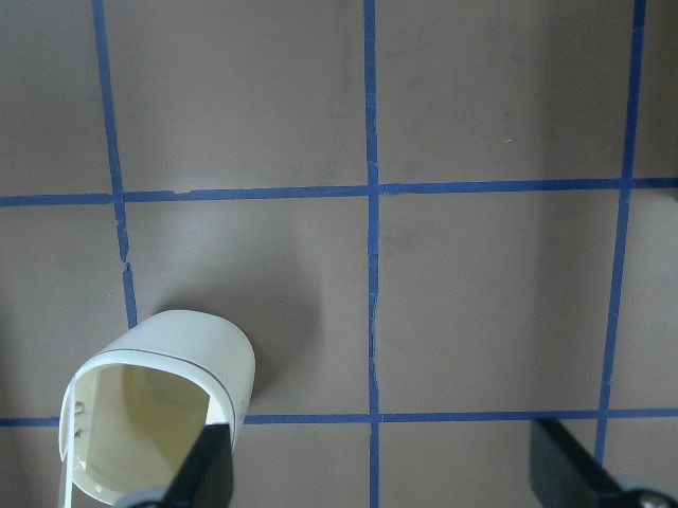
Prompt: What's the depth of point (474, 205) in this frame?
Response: About 46.2 centimetres

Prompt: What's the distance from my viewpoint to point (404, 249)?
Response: About 47.3 centimetres

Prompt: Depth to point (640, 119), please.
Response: About 44.2 centimetres

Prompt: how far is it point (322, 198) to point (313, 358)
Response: About 16.4 centimetres

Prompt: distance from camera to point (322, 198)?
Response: About 46.3 centimetres

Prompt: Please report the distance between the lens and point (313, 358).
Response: About 49.9 centimetres

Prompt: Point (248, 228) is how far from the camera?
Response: About 47.1 centimetres

